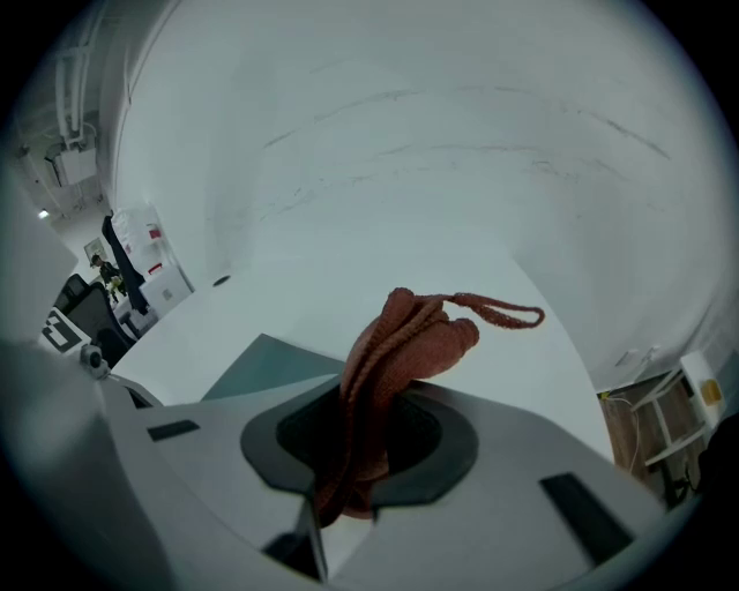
> Find the depth of the notebook at <267, 367>. Give it in cm. No need to be exact. Return JSON.
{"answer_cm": 17}
> Find the depth of the cloth at <400, 369>. Give it in cm. No need to be exact. Return JSON.
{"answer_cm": 7}
> Find the depth of pixel <484, 156>. Give it in cm. No need to be exact. Return JSON.
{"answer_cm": 22}
> Find the depth of pixel <458, 382>. Give it in cm. No need to be exact. Return JSON.
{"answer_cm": 14}
